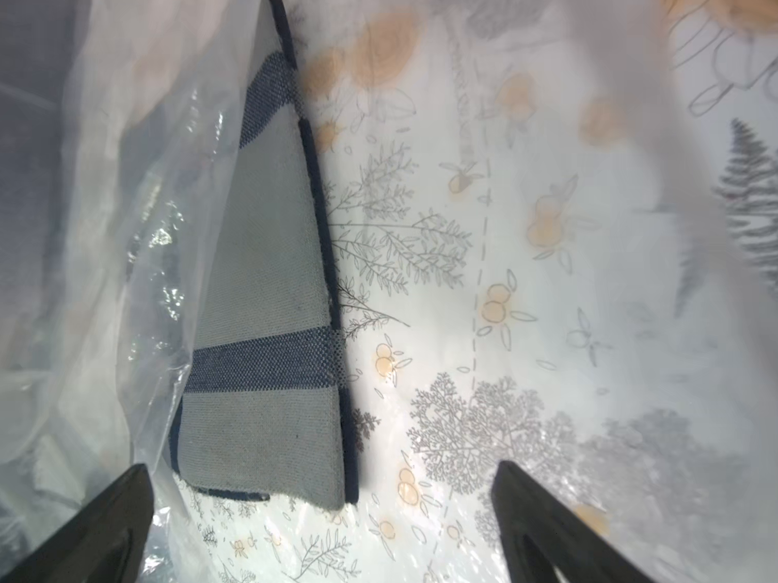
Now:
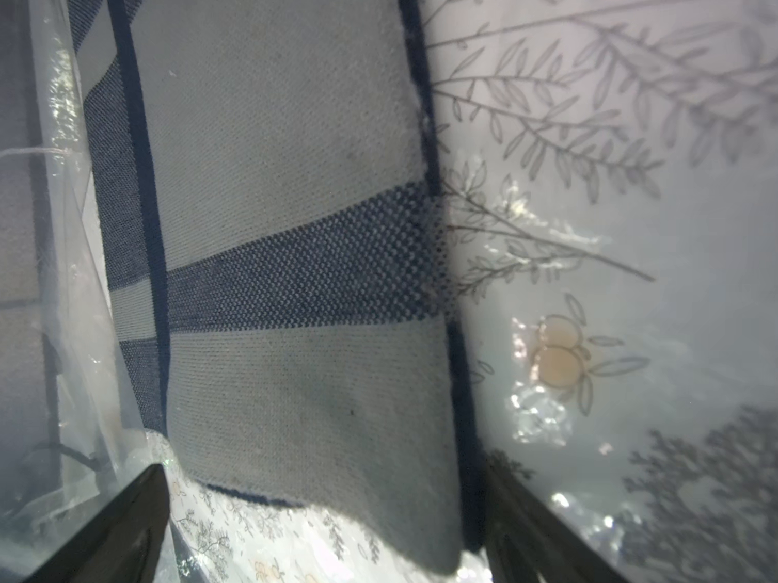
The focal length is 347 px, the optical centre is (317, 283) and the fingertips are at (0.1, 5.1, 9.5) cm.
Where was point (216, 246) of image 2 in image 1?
[222, 340]
